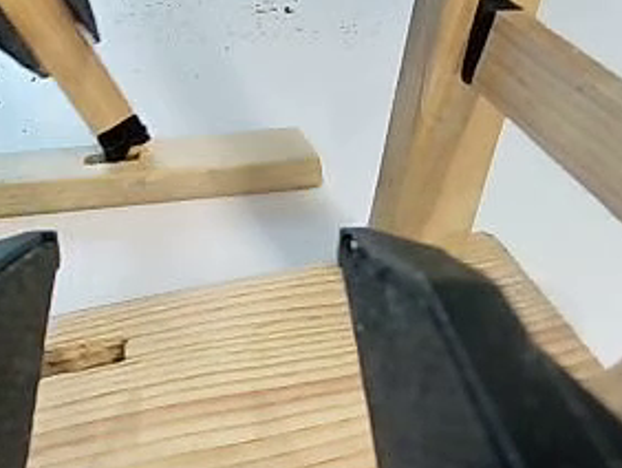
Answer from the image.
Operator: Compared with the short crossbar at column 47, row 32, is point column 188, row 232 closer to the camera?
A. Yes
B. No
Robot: B. No
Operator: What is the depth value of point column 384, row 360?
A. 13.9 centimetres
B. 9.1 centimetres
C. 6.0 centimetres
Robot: B. 9.1 centimetres
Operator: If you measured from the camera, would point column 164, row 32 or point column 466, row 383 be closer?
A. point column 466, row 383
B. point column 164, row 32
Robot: A. point column 466, row 383
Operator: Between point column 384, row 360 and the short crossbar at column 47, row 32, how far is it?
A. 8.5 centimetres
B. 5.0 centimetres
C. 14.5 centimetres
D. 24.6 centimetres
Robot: D. 24.6 centimetres
